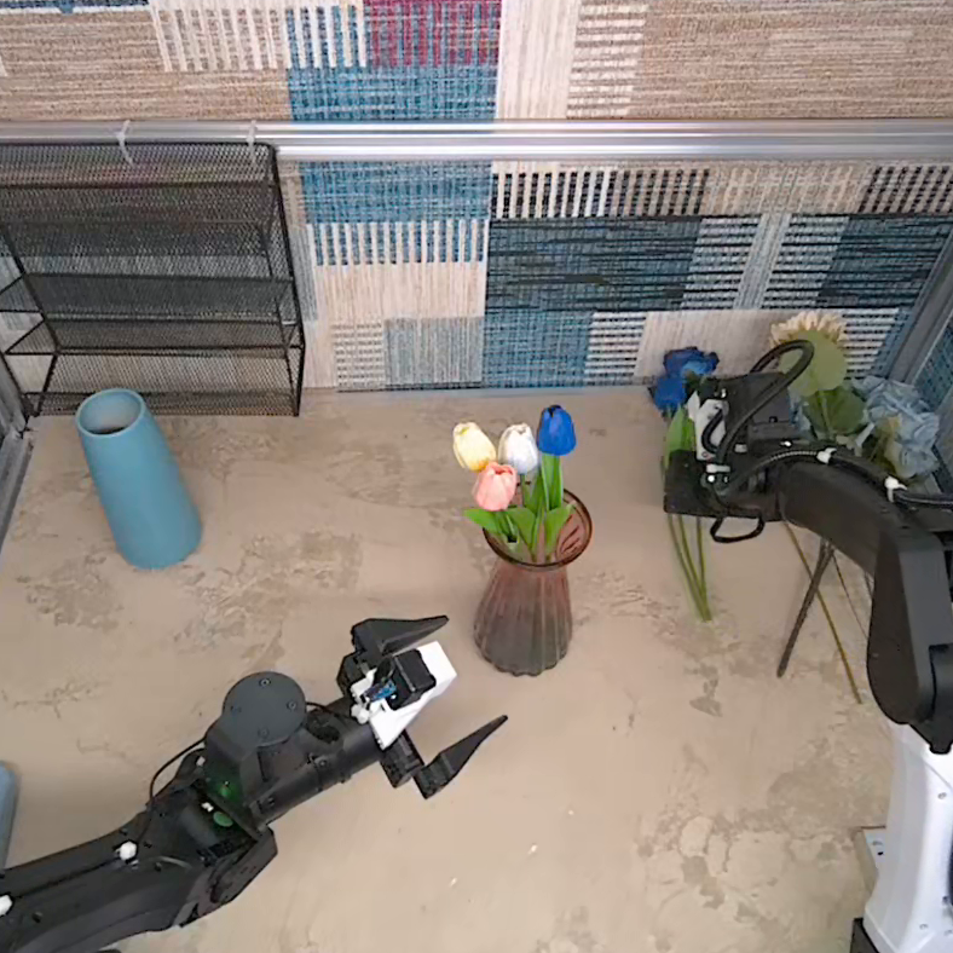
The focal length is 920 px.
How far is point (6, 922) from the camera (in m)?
0.47
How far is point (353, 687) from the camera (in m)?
0.73
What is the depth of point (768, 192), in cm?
107.0
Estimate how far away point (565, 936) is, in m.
0.81
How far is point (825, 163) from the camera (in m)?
1.04
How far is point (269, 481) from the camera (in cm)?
115.3
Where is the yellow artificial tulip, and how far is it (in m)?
(467, 440), 0.769 m
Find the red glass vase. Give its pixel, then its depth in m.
(523, 618), 1.020 m
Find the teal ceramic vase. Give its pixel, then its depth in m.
(155, 523), 1.006 m
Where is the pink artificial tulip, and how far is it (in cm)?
(496, 486), 74.2 cm
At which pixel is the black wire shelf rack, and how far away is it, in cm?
(161, 275), 113.0 cm
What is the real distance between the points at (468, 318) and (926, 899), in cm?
81.3
